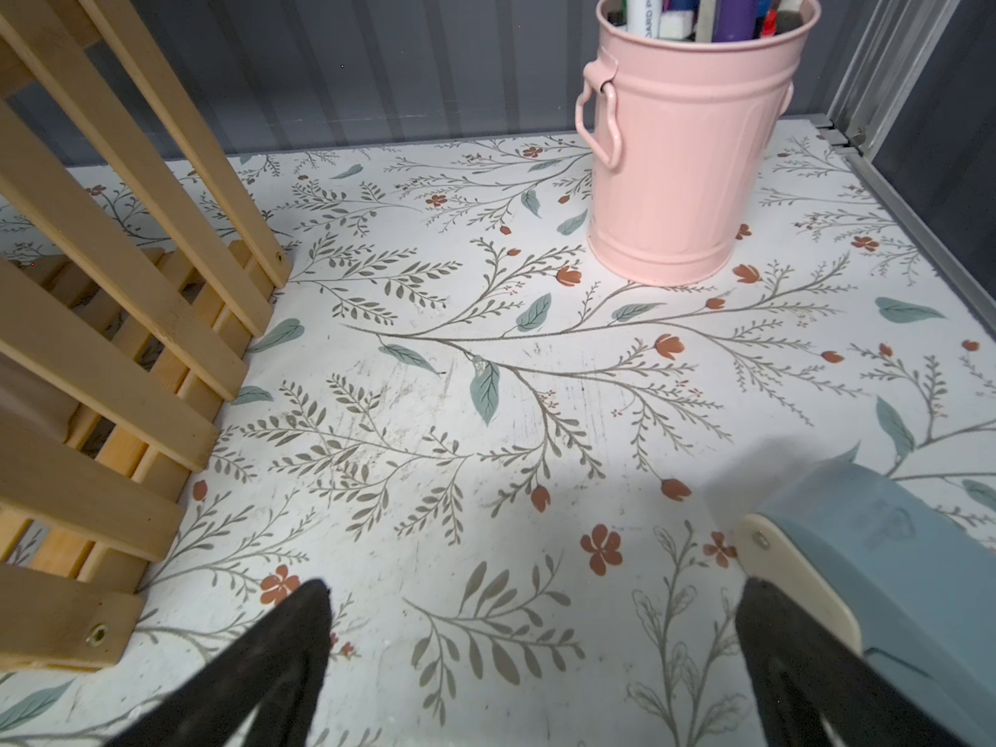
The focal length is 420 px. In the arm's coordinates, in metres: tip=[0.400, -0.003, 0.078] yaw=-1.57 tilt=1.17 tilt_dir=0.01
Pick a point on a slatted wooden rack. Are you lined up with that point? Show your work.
Slatted wooden rack: pixel (55, 613)
Spot straight below the gripper: (553, 658)
Offset right in the image ≈ -0.164 m
Offset up in the image ≈ 0.008 m
Image right, in the arm's axes = (cos(yaw), sin(yaw)) = (cos(-1.57), sin(-1.57)) = (0.001, -1.000)
Image up, in the arm's axes = (-sin(yaw), cos(yaw)) = (1.000, 0.001)
Move = offset right × image right + offset up × image up = -0.164 × (0.001, -1.000) + 0.008 × (1.000, 0.001) = (0.008, 0.164) m
New position = tip + move = (0.400, -0.003) + (0.008, 0.164) = (0.408, 0.161) m
Length of the move = √(0.008² + 0.164²) = 0.164 m
Lined up (within 0.02 m)? 0.164 ≥ 0.02, so no
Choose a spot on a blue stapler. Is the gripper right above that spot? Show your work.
Blue stapler: pixel (939, 624)
Spot straight below the gripper: (553, 658)
Offset right in the image ≈ 0.101 m
Offset up in the image ≈ 0.001 m
Image right, in the arm's axes = (cos(yaw), sin(yaw)) = (cos(-1.57), sin(-1.57)) = (0.001, -1.000)
Image up, in the arm's axes = (-sin(yaw), cos(yaw)) = (1.000, 0.001)
Move = offset right × image right + offset up × image up = 0.101 × (0.001, -1.000) + 0.001 × (1.000, 0.001) = (0.001, -0.101) m
New position = tip + move = (0.400, -0.003) + (0.001, -0.101) = (0.401, -0.104) m
Length of the move = √(0.001² + (-0.101)²) = 0.101 m
Lined up (within 0.02 m)? 0.101 ≥ 0.02, so no
